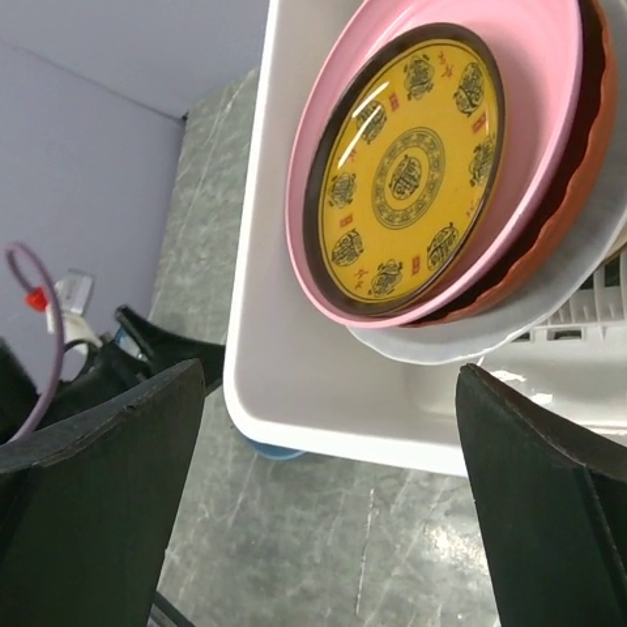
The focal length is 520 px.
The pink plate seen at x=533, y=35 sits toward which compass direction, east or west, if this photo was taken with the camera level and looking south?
West.
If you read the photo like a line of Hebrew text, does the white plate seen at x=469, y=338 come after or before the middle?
Before.
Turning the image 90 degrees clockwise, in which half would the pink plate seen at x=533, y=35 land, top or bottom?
Bottom.
